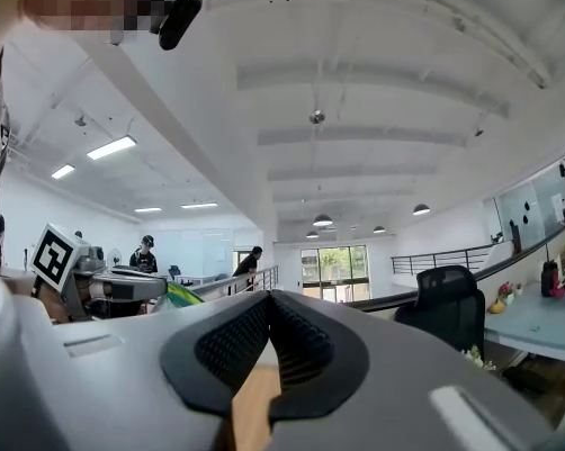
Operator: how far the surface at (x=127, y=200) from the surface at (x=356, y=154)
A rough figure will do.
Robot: 8.2 m
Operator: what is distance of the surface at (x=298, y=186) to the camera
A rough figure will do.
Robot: 5.3 m
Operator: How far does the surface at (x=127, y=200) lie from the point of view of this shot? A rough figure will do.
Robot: 5.2 m
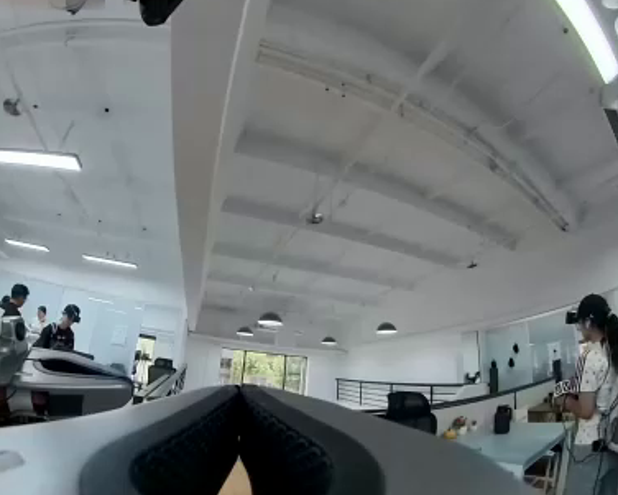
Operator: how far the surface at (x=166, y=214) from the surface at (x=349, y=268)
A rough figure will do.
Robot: 4.3 m
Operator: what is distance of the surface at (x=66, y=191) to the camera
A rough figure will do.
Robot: 3.1 m
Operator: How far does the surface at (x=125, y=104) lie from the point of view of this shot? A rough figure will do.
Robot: 2.1 m
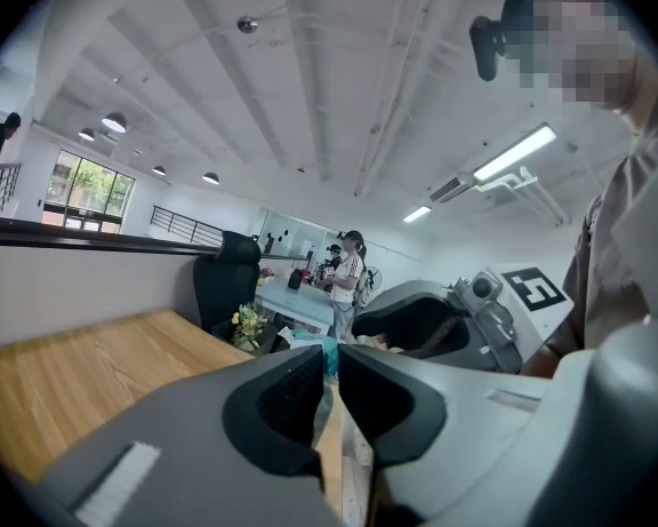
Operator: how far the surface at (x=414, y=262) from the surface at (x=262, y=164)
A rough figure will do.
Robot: 6.1 m
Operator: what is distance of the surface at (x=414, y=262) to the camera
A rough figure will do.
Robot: 5.3 m
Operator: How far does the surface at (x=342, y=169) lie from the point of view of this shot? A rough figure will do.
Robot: 4.4 m
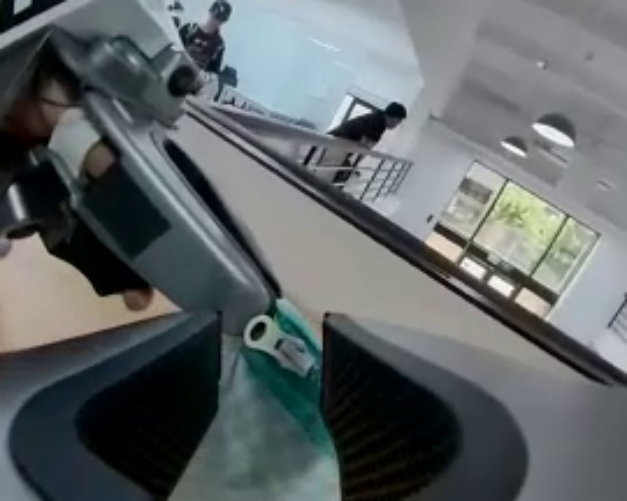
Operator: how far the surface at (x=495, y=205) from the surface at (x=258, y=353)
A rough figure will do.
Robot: 7.9 m
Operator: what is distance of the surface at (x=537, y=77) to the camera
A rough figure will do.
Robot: 4.9 m
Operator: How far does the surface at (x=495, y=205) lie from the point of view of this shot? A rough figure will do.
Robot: 7.0 m
